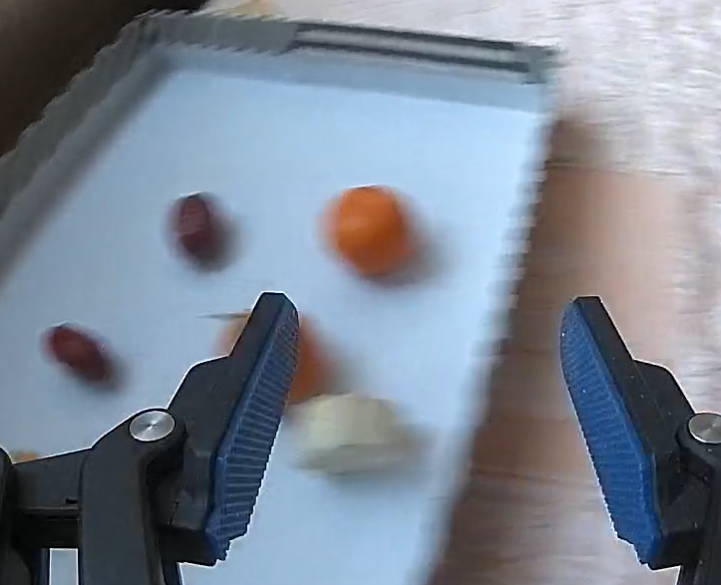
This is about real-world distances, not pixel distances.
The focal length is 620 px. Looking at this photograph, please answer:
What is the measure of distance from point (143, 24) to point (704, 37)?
0.313 metres

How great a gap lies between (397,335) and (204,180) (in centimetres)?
11.7

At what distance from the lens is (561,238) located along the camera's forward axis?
0.731ft

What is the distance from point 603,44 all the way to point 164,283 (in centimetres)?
24.9

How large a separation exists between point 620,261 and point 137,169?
21.7 cm

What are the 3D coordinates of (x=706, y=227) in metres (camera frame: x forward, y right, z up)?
(0.214, 0.136, 0.021)

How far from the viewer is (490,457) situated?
183mm

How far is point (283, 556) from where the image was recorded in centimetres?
17.3

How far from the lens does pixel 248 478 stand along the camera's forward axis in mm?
89

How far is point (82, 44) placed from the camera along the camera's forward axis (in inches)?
16.24

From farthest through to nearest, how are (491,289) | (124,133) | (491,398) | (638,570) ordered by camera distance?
1. (124,133)
2. (491,289)
3. (491,398)
4. (638,570)

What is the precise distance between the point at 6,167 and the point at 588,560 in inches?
10.68

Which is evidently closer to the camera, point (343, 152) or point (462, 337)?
point (462, 337)

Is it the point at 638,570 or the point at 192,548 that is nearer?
the point at 192,548

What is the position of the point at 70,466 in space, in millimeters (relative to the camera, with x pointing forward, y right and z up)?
(82, -43, -28)

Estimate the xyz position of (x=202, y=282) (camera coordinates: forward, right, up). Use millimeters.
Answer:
(234, -61, 2)

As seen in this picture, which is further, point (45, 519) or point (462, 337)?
point (462, 337)

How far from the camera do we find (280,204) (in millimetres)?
251

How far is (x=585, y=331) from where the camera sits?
0.345ft

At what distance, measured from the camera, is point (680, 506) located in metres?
0.069

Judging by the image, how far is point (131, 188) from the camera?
26.8 cm

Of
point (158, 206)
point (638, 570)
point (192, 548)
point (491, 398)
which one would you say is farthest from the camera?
point (158, 206)

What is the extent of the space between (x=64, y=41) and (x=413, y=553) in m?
0.415
